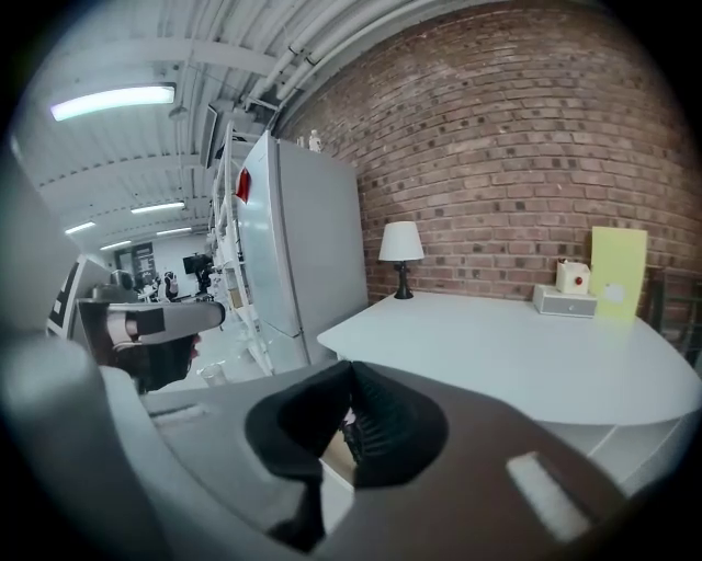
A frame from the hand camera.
Of pixel <392, 130> and pixel <293, 190>, nearest the camera position is pixel <293, 190>.
The nearer to the camera, of pixel <353, 204> and pixel <199, 309>, is pixel <199, 309>.
Between pixel <472, 315> and pixel <474, 236>, the object deeper in the scene is pixel <474, 236>.
